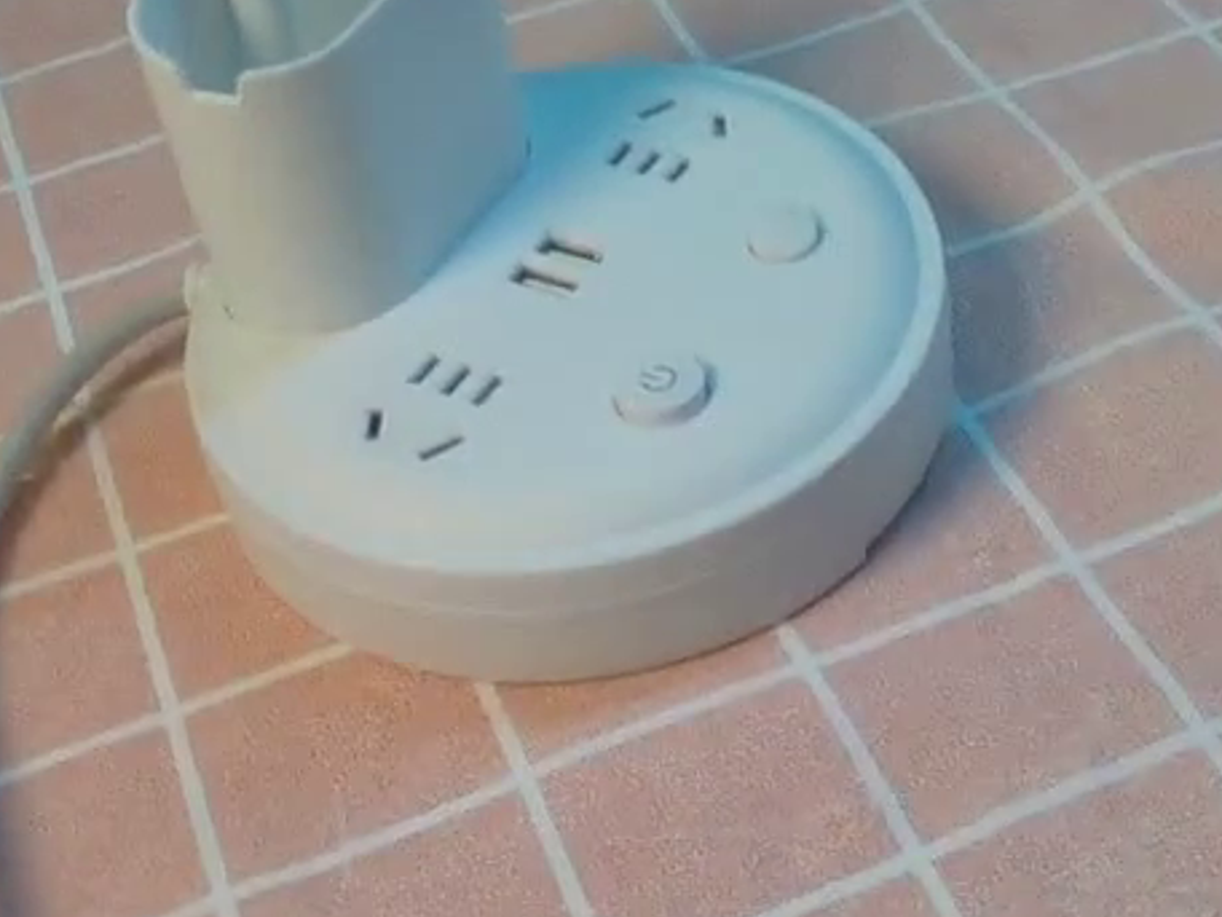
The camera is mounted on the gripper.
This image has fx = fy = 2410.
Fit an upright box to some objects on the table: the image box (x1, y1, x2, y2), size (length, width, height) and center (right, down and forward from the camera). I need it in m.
round white power strip: [185, 64, 951, 681], [0.132, 0.112, 0.034], [0.000, -0.013, 0.431] m

